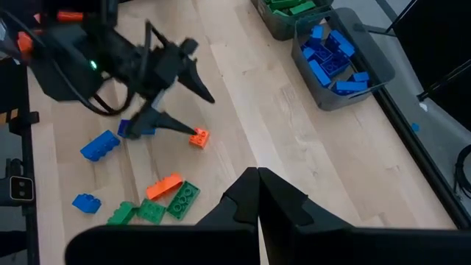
Hey, how wide's the blue block near (101, 144)? In cm, please. Leave out the unit.
=> 3.4
